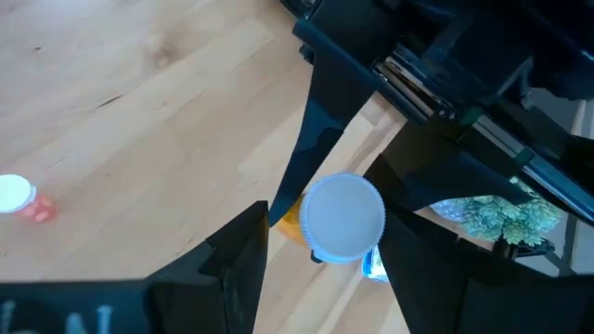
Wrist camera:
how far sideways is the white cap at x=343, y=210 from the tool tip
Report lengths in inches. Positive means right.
0.2

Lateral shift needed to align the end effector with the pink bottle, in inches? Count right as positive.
-8.0

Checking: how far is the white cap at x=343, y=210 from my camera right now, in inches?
3.7

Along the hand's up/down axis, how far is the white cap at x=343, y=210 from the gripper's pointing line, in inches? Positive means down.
-0.4

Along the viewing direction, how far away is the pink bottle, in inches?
8.2

